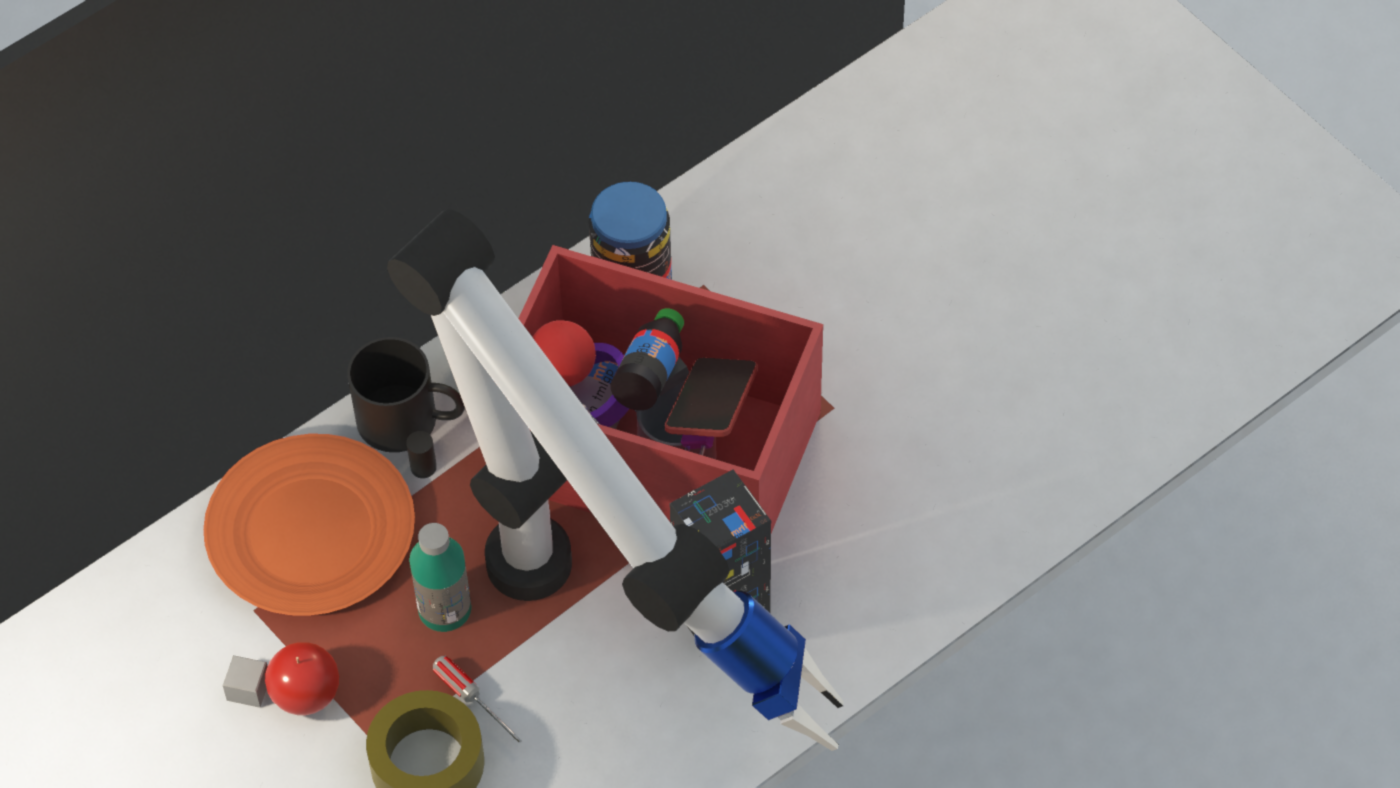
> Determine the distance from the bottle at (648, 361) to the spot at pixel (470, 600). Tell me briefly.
Estimated: 0.31 m.
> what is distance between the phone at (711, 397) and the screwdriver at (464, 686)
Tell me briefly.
Around 0.39 m, point to point.
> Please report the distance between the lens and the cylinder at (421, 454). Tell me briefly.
Somewhere near 3.57 m.
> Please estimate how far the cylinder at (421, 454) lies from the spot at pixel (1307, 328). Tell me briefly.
roughly 0.97 m
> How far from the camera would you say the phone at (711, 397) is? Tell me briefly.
Somewhere near 3.50 m.
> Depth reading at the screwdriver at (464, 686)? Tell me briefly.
Approximately 3.45 m.
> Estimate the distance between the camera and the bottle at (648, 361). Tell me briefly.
That's 3.47 m.
